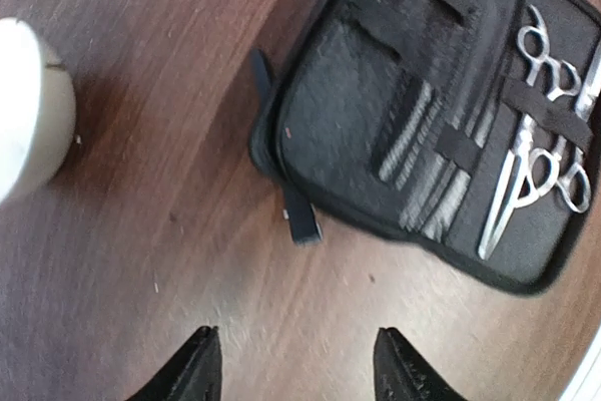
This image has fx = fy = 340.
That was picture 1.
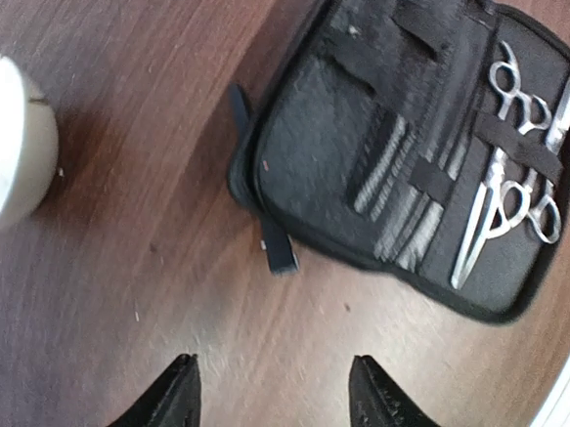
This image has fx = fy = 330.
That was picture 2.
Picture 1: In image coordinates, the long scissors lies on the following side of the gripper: right.
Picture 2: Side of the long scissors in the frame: right.
